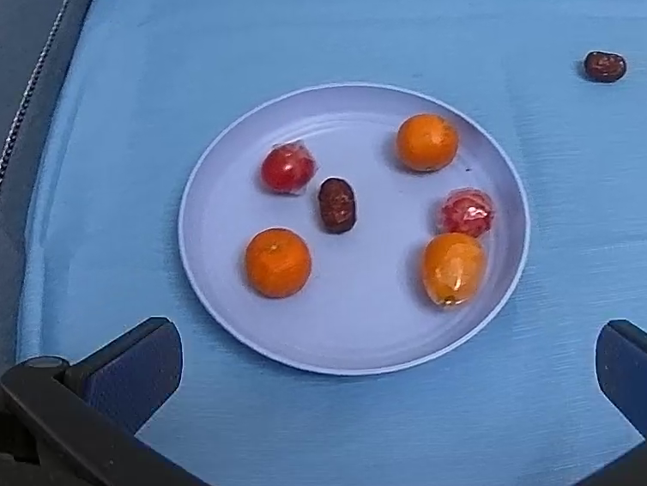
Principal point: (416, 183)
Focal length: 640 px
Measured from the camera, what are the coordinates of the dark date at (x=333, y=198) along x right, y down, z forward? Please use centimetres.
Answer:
[-3.5, 1.6, 36.7]
